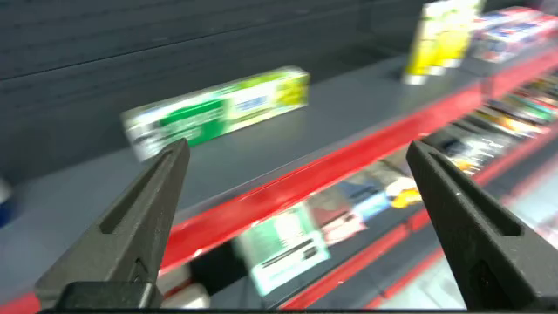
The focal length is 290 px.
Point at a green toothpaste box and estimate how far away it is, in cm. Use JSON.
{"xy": [218, 109], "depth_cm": 34.8}
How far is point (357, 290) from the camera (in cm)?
105.5
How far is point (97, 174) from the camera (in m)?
0.339
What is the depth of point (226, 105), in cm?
35.1
